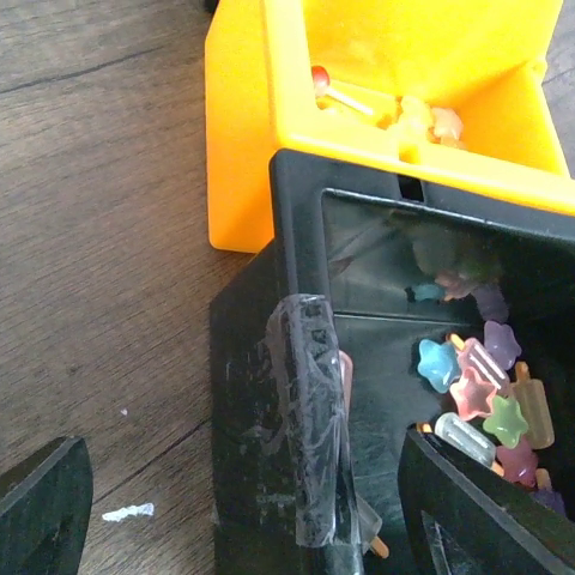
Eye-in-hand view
For the fingers to point right at the bin at (466, 56), the wrist-cam view says move up.
The forward offset of the bin at (466, 56) from the gripper's fingertips along the gripper's axis is 0.18 m.
The lateral move that lines the hand up with the bin at (466, 56) is 0.11 m right.
